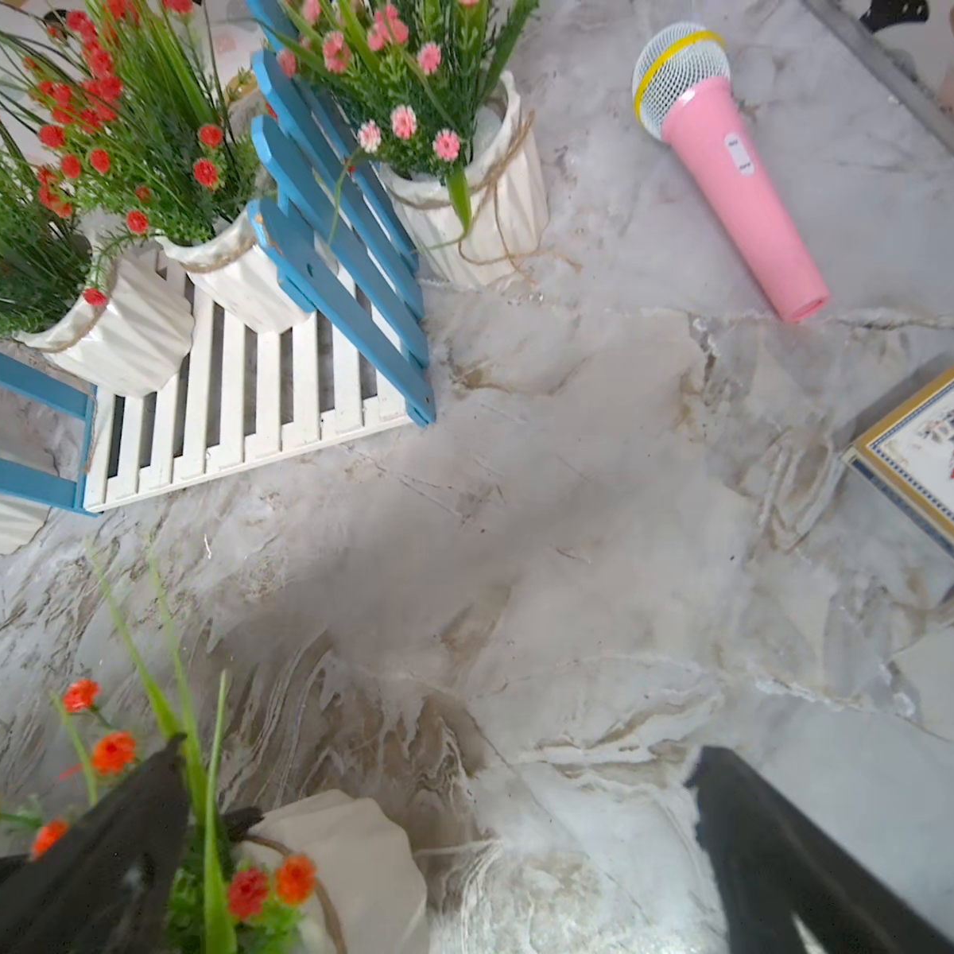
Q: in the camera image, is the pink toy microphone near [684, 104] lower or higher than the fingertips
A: higher
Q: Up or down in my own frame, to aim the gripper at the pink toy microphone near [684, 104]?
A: up
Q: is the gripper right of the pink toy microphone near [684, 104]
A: no
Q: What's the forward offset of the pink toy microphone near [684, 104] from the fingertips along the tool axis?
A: 11.2 in
